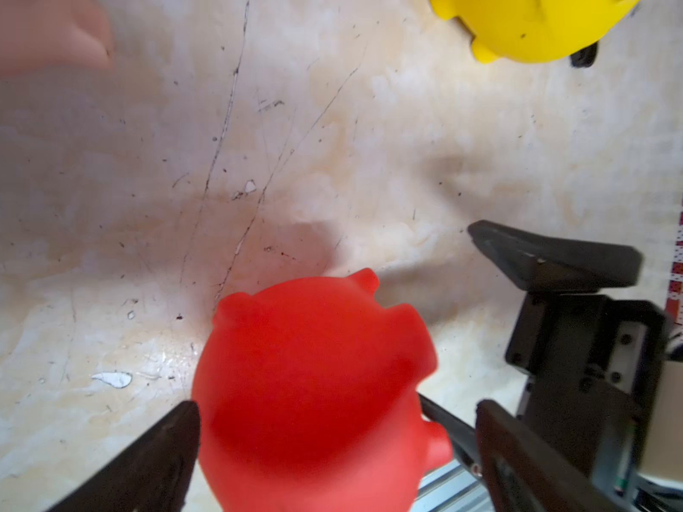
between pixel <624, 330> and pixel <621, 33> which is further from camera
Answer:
Pixel <621, 33> lies farther out.
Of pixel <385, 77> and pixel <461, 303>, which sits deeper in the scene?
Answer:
Pixel <461, 303>, I'd say.
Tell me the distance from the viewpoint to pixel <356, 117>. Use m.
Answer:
0.188 m or so.
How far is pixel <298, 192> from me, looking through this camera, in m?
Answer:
It's roughly 0.178 m from the lens.
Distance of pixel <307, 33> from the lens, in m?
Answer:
Estimated at 0.166 m.
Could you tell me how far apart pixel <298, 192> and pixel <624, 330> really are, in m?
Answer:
Around 0.195 m, point to point.
